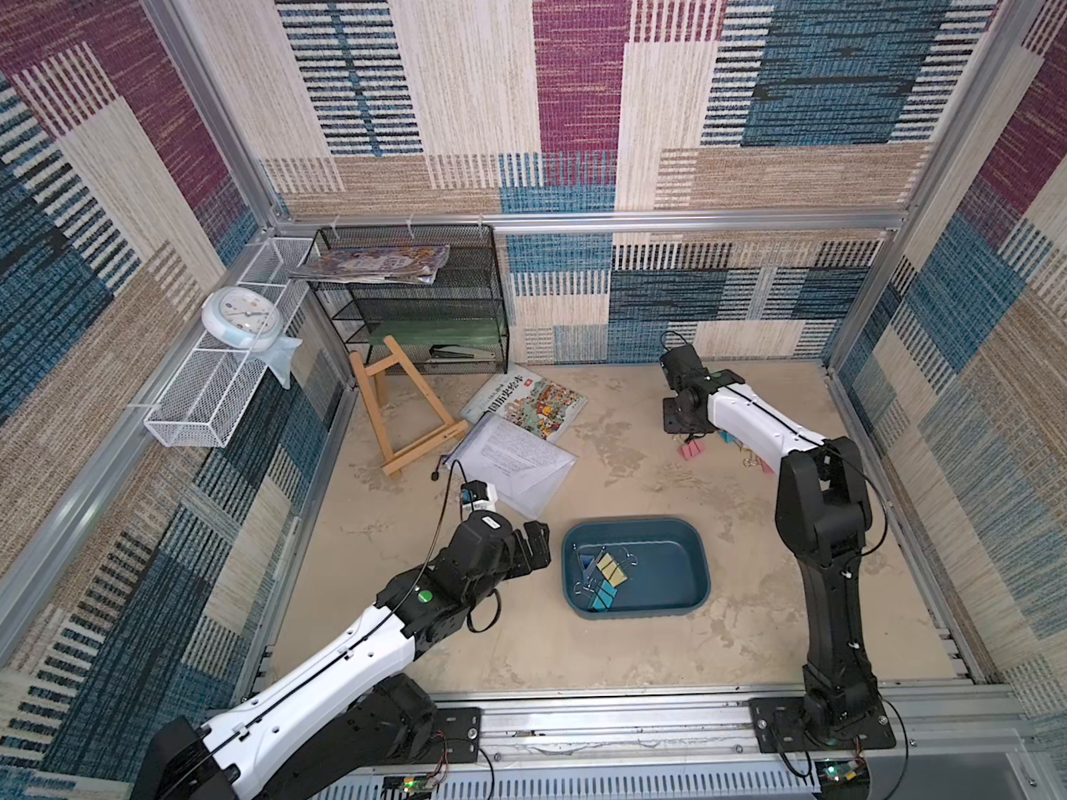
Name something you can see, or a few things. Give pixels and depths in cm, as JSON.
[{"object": "teal plastic storage box", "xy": [677, 584], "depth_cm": 89.3}, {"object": "magazine on shelf top", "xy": [408, 265], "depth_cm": 88.3}, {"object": "black wire shelf rack", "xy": [452, 324], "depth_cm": 111.2}, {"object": "wooden easel stand", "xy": [453, 429], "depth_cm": 105.0}, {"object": "colourful picture book", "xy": [545, 407], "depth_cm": 113.9}]
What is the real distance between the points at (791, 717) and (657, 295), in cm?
81.5
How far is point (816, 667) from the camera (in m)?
0.67
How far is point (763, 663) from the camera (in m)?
0.81
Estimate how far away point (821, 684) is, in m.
0.66
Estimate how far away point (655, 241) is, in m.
1.02
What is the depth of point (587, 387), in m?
1.19
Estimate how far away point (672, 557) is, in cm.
91.9
